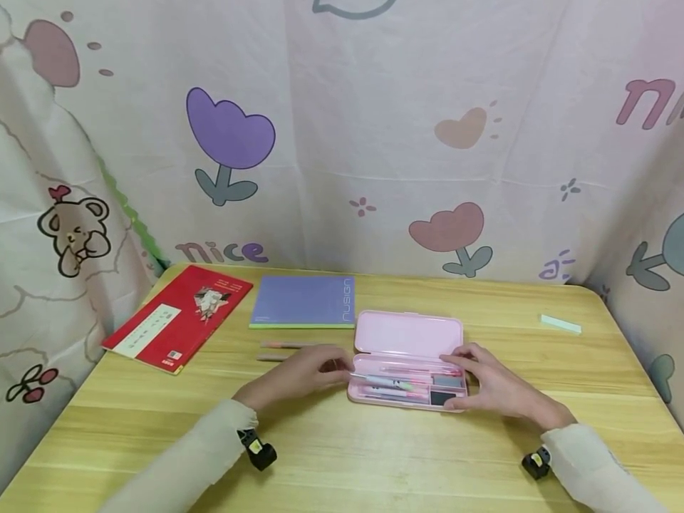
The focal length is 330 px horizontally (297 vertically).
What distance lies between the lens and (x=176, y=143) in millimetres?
572

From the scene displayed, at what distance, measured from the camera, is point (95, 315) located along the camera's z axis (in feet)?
2.00

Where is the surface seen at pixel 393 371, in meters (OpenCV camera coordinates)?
(0.091, 0.227, 0.580)

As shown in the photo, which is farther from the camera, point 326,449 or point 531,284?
point 531,284

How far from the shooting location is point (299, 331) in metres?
0.65

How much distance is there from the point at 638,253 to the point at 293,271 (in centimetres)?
73.7

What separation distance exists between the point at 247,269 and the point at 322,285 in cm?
18.2

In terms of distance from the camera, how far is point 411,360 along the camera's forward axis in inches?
23.38

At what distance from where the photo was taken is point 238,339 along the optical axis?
0.65 metres

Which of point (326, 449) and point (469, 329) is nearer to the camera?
point (326, 449)

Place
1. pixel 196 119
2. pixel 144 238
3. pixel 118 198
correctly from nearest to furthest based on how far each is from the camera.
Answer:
pixel 196 119 < pixel 118 198 < pixel 144 238

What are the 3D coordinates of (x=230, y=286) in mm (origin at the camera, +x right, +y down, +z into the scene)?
(-240, 73, 736)

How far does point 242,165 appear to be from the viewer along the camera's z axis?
586mm

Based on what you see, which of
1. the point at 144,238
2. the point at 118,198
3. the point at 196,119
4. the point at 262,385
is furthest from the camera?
the point at 144,238

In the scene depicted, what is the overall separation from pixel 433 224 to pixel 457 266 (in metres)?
0.16

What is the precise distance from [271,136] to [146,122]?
192mm

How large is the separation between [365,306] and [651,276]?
559 millimetres

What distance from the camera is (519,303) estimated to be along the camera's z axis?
0.70m

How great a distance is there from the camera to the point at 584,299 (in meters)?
0.70

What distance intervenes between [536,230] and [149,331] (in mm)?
791

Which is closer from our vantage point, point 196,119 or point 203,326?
point 196,119

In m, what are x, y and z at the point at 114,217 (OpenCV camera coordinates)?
(-0.398, -0.076, 0.614)

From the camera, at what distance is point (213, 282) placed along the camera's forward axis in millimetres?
747
